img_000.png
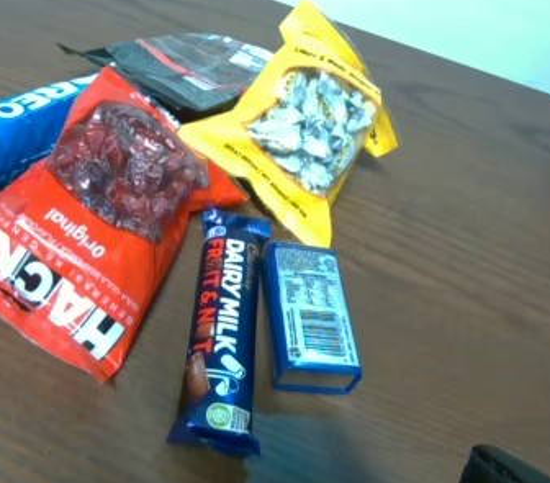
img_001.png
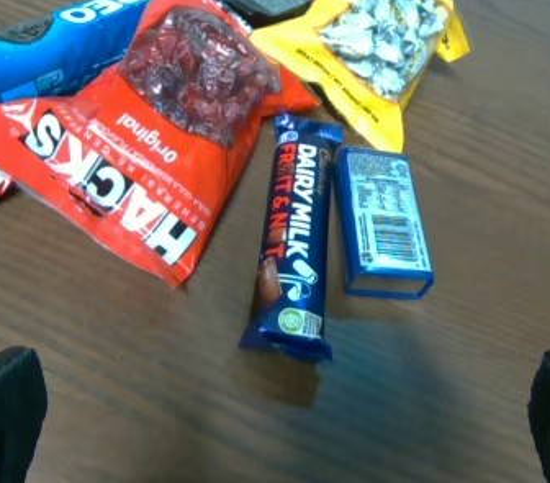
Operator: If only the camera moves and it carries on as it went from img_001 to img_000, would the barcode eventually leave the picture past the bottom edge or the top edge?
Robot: The bottom edge.
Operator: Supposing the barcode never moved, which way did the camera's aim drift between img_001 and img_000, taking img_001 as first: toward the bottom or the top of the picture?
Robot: The top.
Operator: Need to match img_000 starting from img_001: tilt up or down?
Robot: Up.
